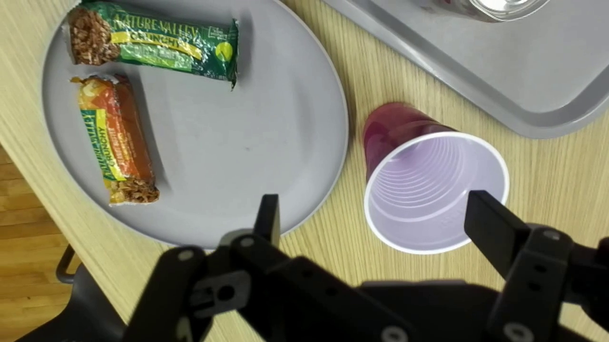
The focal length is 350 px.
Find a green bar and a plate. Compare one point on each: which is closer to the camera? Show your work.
Green bar: pixel (162, 42), depth ≈ 26.0 cm
Plate: pixel (247, 142), depth ≈ 32.8 cm
Compare the depths: 26.0 < 32.8
Closer to the camera: green bar
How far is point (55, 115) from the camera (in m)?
0.30
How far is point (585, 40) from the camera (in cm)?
28.9
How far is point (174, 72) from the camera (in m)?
0.30
